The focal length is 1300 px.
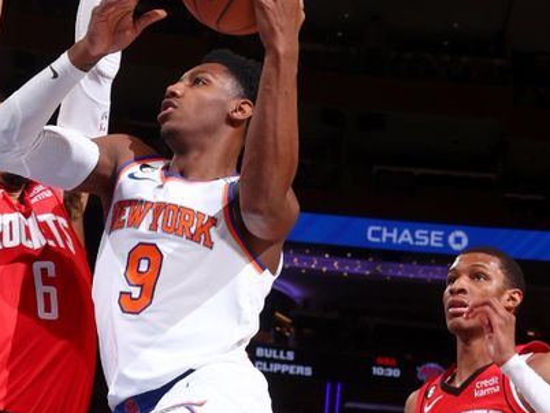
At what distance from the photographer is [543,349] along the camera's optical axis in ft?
18.7

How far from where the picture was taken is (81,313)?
5.09m

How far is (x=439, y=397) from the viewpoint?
5956 mm

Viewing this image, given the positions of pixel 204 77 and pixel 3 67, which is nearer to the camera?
pixel 204 77

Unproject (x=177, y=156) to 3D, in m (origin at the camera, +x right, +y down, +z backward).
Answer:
(-0.38, -0.19, -5.02)

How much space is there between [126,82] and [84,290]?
2531 centimetres

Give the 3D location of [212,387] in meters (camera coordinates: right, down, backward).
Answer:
(-0.21, 0.62, -4.43)

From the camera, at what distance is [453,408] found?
581 centimetres

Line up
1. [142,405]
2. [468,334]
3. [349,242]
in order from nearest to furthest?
[142,405] < [468,334] < [349,242]

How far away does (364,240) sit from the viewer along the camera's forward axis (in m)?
26.4

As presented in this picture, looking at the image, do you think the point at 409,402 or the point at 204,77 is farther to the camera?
the point at 409,402

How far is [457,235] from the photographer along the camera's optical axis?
87.2ft

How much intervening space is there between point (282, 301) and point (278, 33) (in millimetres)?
23946

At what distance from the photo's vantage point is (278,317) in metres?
26.6

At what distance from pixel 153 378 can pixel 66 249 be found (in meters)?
0.85

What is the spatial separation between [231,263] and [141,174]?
1.84 feet

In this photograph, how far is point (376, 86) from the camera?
2883 centimetres

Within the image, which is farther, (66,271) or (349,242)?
(349,242)

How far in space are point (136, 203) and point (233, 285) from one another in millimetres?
510

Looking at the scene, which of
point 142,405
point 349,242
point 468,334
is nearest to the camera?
point 142,405

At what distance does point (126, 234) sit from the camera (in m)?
4.80

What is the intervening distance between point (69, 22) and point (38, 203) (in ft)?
77.9

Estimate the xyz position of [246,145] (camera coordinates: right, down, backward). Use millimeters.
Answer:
(-97, -209, -4456)
